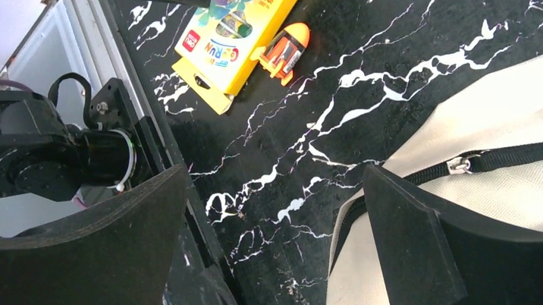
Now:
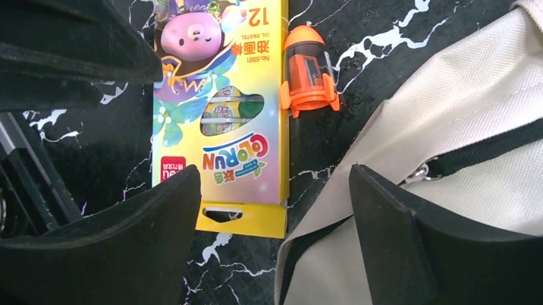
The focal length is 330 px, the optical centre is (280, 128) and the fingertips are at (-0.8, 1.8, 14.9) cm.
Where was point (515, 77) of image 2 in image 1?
out of view
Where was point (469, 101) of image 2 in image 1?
[512, 115]
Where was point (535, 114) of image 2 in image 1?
out of view
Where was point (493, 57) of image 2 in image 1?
[539, 82]
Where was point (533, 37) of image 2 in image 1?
out of view
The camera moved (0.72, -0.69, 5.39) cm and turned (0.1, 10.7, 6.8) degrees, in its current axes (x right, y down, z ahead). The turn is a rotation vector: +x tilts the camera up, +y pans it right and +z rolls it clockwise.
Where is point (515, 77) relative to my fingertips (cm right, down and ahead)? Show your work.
In image 1: out of view, so can't triangulate
Depth by eye ≈ 14.2 cm
Right of the camera ≈ 10.3 cm
Down from the camera ≈ -2.3 cm
From the fingertips = (right, down, depth) - fingertips = (10.3, -2.3, 14.2) - (-0.8, 1.8, 14.9) = (11.1, -4.1, -0.7) cm
Between the fingers? no
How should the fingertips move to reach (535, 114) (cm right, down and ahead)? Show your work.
In image 1: out of view, so can't triangulate
Depth by eye ≈ 13.1 cm
Right of the camera ≈ 10.3 cm
Down from the camera ≈ -0.6 cm
From the fingertips = (right, down, depth) - fingertips = (10.3, -0.6, 13.1) - (-0.8, 1.8, 14.9) = (11.1, -2.4, -1.8) cm
Between the fingers? no
